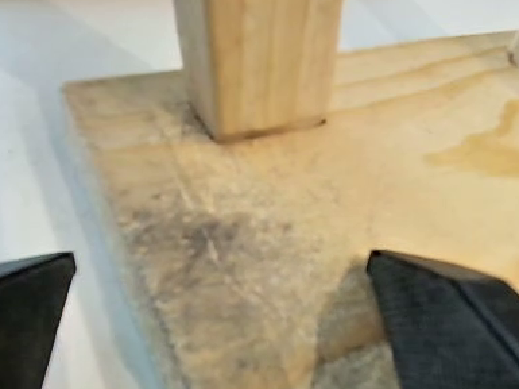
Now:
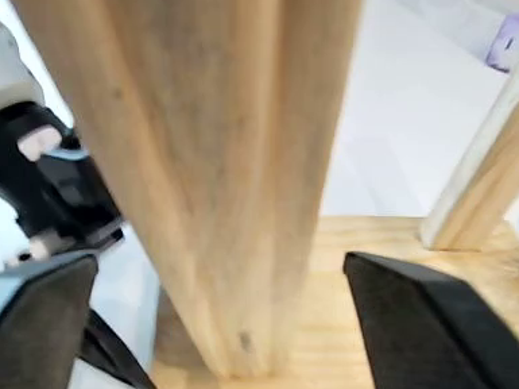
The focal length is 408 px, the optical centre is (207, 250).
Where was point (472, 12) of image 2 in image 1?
out of view
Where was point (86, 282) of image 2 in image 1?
on the gripper
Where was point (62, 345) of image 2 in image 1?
on the gripper
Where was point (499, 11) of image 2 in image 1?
out of view
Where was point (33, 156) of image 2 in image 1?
out of view
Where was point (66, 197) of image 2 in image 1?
out of view
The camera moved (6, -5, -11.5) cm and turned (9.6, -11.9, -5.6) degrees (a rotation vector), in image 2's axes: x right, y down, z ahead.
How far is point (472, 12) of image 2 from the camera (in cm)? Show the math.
Match in image 1: out of view, so can't triangulate
Depth by eye ~ 56.8 cm
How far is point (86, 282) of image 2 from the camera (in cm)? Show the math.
Match in image 1: it moves with the camera, so can't triangulate
Depth by eye ~ 9.6 cm
